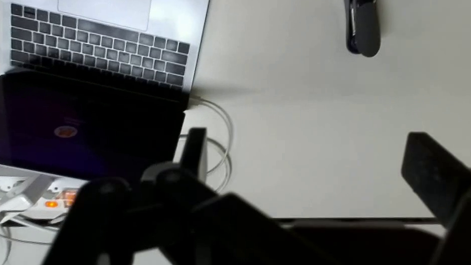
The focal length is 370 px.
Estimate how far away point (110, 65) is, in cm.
59.4
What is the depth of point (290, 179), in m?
0.70
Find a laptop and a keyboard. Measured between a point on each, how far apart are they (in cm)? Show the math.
Laptop: pixel (77, 116), depth ≈ 54.4 cm
Keyboard: pixel (57, 40), depth ≈ 57.8 cm
Offset across the image ≈ 12.7 cm
Depth offset = 57.8 - 54.4 = 3.4 cm
Straight-line distance = sqrt(offset across the image^2 + depth offset^2) = sqrt(12.7^2 + 3.4^2) = 13.1 cm
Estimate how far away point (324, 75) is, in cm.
61.8
